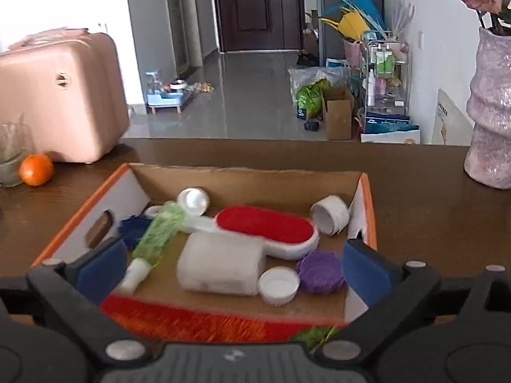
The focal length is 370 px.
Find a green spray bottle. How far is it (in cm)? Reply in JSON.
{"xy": [160, 234], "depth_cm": 42.0}
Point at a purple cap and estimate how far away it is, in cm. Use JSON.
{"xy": [321, 271], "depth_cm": 36.3}
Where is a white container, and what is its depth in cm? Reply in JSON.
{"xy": [219, 266], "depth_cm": 35.8}
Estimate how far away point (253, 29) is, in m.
4.698
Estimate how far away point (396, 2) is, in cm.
216.0
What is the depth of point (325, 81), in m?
2.673
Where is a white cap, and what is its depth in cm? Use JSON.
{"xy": [277, 286], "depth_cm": 35.6}
